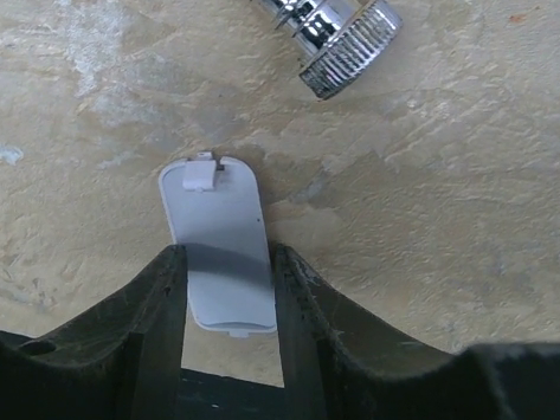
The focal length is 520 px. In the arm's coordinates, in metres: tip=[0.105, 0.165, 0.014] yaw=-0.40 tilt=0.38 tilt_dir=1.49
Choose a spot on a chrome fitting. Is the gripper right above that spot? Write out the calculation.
Chrome fitting: pixel (343, 31)
Where the gripper would land: (230, 258)
Error right in the image: about 0.025 m
Error up in the image: about 0.068 m
Image right, in the arm's axes = (cos(yaw), sin(yaw)) = (cos(-0.40), sin(-0.40)) = (0.921, -0.389)
Image up, in the arm's axes = (-sin(yaw), cos(yaw)) = (0.389, 0.921)
Move = error right * image right + error up * image up = 0.025 * (0.921, -0.389) + 0.068 * (0.389, 0.921) = (0.049, 0.053) m
Target = tip + move = (0.105, 0.165) + (0.049, 0.053) = (0.154, 0.218) m
Distance to move = sqrt(0.049^2 + 0.053^2) = 0.072 m
Lined up (within 0.02 m)? 0.072 >= 0.02, so no
